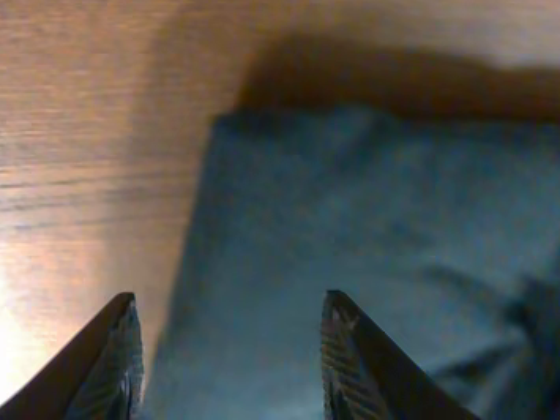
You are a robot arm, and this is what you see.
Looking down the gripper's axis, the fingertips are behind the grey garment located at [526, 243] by 85 millimeters.
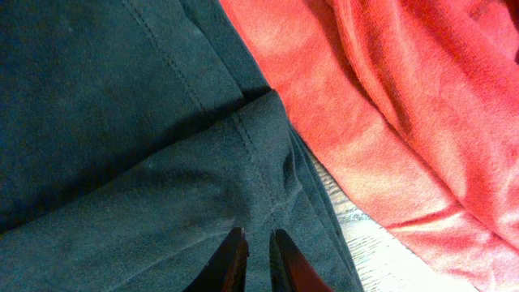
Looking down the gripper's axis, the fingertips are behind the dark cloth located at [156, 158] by 35 millimeters.
